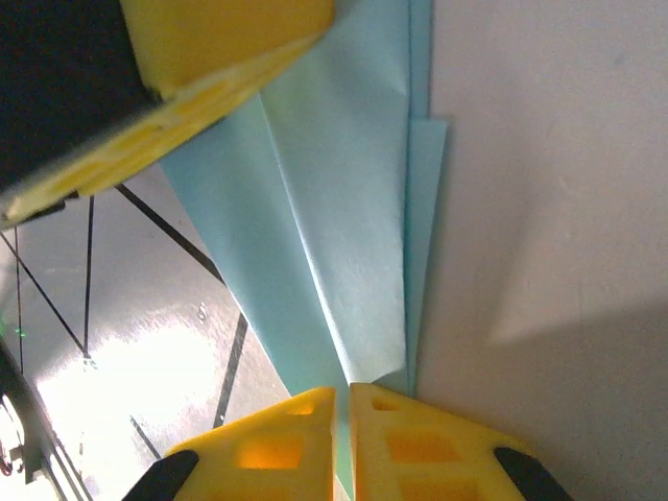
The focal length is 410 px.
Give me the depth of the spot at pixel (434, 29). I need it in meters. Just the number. 0.070
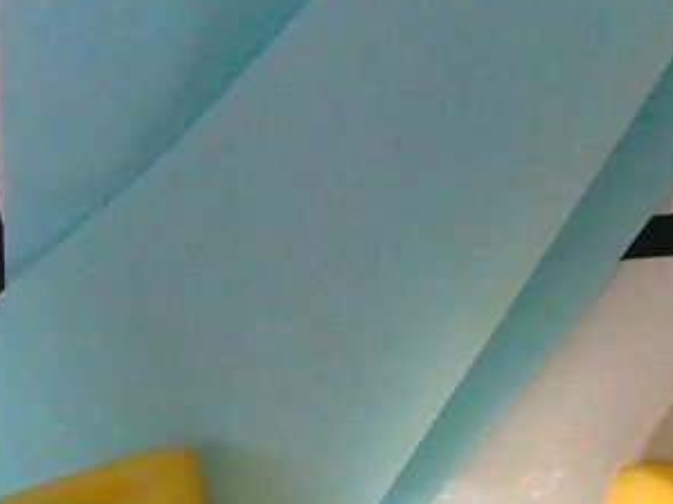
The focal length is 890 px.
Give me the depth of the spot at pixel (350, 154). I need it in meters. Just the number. 0.084
